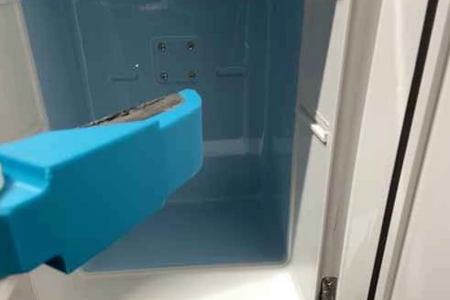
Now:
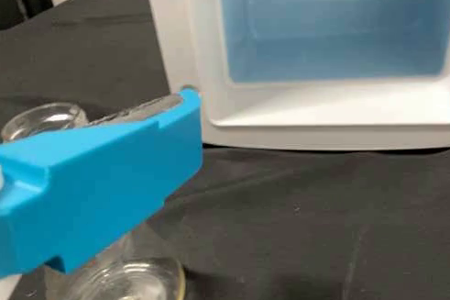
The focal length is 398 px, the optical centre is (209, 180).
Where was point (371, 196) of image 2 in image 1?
out of view
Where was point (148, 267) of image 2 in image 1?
out of view
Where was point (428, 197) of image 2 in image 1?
out of view
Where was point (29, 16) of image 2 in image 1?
out of view
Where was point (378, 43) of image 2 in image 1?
[228, 213]
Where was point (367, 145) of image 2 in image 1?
out of view
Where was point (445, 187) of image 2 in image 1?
out of view
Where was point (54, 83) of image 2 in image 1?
out of view
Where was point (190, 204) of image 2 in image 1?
out of view
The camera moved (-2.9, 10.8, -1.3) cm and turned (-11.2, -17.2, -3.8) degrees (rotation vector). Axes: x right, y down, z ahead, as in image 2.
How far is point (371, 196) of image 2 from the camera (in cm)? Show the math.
Same point in image 1: out of view, so can't triangulate
Depth by eye: about 30.5 cm
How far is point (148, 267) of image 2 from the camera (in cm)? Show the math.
Same point in image 1: out of view, so can't triangulate
Depth by eye: about 24.4 cm
